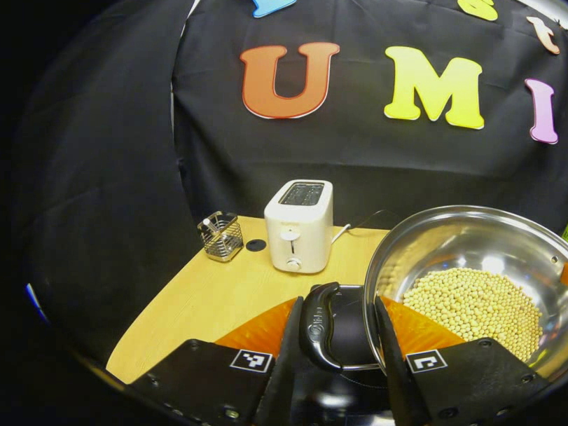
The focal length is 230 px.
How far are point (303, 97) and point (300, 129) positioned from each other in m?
0.114

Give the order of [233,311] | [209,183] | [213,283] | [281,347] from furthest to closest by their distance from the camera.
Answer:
1. [209,183]
2. [213,283]
3. [233,311]
4. [281,347]

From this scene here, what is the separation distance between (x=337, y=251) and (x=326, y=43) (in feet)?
2.214

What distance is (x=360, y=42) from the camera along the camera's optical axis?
0.452 metres

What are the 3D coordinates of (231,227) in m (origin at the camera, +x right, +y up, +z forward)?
(-0.118, -0.036, 0.489)

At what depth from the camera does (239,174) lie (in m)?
0.703

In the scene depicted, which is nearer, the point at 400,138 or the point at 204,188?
the point at 400,138

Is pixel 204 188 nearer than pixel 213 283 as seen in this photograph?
No

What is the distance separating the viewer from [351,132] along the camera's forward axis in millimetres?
582

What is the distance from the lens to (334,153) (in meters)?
0.619

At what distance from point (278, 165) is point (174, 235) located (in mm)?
447

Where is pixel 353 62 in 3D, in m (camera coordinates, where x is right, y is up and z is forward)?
(0.166, 0.500, 0.489)

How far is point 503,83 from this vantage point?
1.089 feet

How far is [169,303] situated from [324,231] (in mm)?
350

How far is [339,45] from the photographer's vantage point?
47.2 cm

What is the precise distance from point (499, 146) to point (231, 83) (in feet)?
2.948

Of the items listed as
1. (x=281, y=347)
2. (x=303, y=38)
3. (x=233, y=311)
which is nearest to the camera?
(x=281, y=347)

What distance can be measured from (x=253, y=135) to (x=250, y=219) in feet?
0.945

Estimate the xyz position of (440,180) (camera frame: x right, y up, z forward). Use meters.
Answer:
(0.476, 0.114, 0.561)

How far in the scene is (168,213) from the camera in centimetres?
69.1

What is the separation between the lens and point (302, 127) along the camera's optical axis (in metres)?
0.606

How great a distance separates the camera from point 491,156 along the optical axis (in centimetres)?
46.3

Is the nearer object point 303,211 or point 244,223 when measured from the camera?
point 303,211
